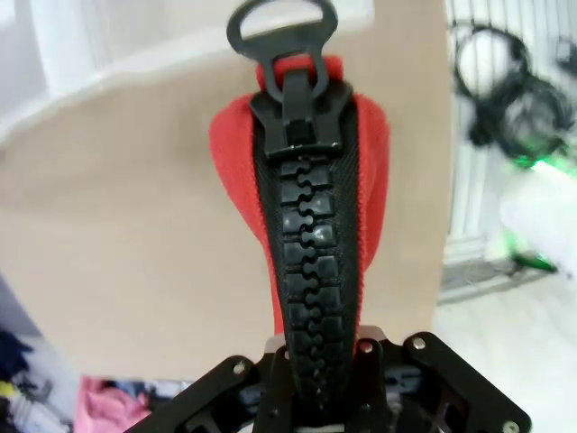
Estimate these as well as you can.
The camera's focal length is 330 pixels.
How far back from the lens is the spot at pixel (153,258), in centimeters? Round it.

~33cm

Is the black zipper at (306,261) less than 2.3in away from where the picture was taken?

No

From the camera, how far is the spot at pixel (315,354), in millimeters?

~81mm

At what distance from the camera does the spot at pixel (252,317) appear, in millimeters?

~382mm

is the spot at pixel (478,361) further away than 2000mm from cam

No

